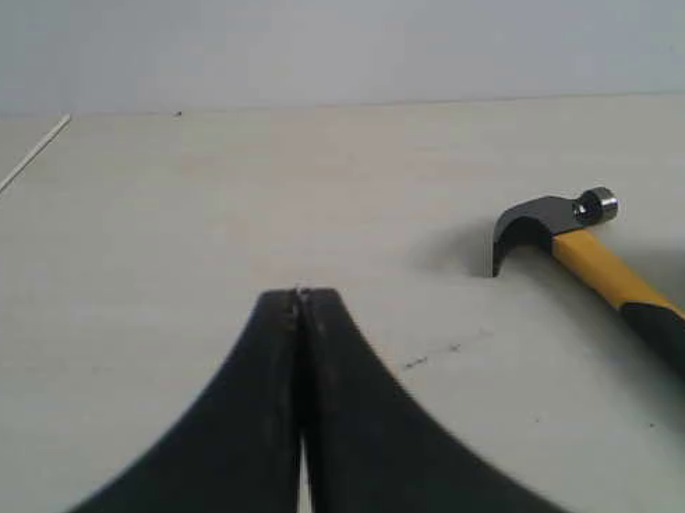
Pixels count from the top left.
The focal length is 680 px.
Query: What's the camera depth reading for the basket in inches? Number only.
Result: Not in frame
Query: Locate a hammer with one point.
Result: (x=607, y=273)
